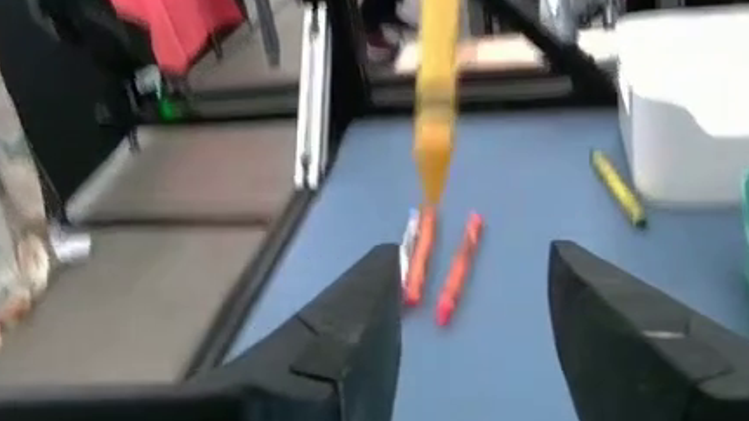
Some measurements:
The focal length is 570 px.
### From the viewpoint of someone looking back toward the camera, is the yellow crayon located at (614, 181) on their left or right?
Left

### Which side edge of the frame is the yellow crayon closest to: right or left?
Right

